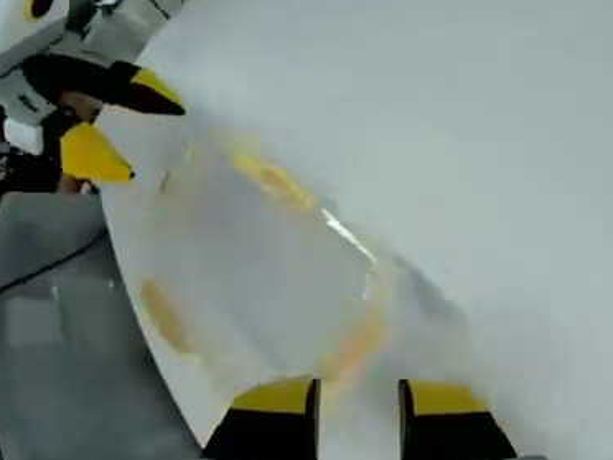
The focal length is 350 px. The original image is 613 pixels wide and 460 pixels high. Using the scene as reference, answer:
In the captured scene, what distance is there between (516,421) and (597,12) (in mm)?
314

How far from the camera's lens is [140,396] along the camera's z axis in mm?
301

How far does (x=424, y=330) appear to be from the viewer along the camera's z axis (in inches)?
7.50

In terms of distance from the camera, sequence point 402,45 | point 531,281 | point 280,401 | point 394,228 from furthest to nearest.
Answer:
1. point 402,45
2. point 394,228
3. point 531,281
4. point 280,401

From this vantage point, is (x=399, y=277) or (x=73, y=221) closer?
(x=399, y=277)

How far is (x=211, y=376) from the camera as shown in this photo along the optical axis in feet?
0.865

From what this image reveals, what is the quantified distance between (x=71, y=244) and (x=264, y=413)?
1.469 ft

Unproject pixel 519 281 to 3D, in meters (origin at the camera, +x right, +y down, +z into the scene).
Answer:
(0.119, 0.029, 0.168)

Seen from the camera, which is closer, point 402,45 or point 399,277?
point 399,277

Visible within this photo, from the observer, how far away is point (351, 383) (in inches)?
8.03

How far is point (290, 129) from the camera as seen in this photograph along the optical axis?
29.3 centimetres

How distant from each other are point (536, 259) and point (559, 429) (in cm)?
10.1

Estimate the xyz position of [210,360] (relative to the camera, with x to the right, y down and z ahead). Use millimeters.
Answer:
(-82, 107, 269)

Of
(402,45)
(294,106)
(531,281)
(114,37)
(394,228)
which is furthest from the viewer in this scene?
(114,37)

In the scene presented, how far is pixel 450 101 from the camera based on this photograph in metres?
0.221

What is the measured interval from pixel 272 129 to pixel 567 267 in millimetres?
257

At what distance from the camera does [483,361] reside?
0.167 m

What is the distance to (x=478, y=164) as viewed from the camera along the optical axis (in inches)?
7.85

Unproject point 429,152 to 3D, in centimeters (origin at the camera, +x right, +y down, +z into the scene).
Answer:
(8.1, -5.2, 22.0)

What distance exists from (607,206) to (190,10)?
2.315 ft

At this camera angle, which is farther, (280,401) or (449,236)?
(449,236)

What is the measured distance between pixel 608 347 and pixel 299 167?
0.251 m

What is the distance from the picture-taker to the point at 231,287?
277mm
